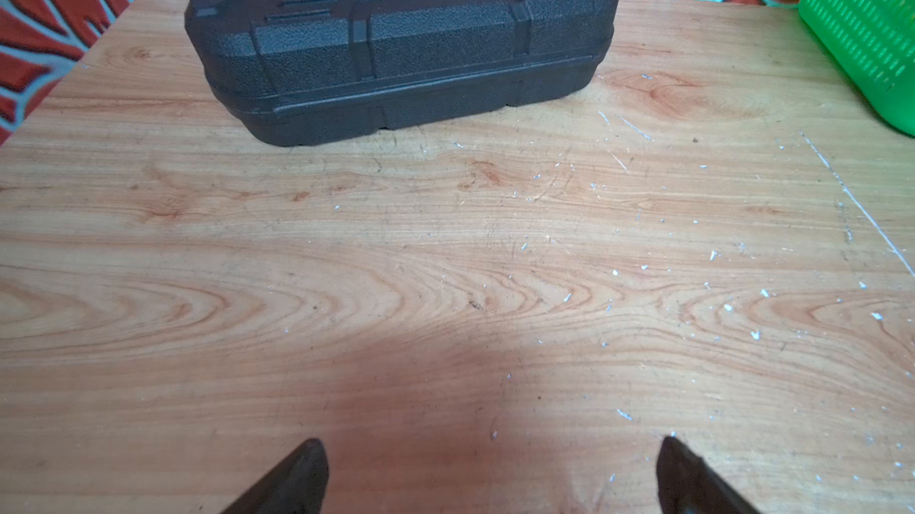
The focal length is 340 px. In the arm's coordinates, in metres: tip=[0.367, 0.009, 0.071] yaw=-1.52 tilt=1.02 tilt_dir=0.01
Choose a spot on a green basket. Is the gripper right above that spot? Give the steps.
Green basket: at (888, 20)
Where the gripper would land: (478, 468)
Gap right in the picture ≈ 0.314 m
Gap up in the picture ≈ 0.276 m
Picture right, in the arm's axes = (cos(yaw), sin(yaw)) = (cos(-1.52), sin(-1.52)) = (0.051, -0.999)
Picture up, in the arm's axes = (-sin(yaw), cos(yaw)) = (0.999, 0.051)
Move = gap right × picture right + gap up × picture up = 0.314 × (0.051, -0.999) + 0.276 × (0.999, 0.051) = (0.292, -0.300) m
Target = tip + move = (0.367, 0.009) + (0.292, -0.300) = (0.659, -0.291) m
Length of the move = √(0.292² + (-0.300)²) = 0.419 m
Lined up (within 0.02 m)? 0.419 ≥ 0.02, so no
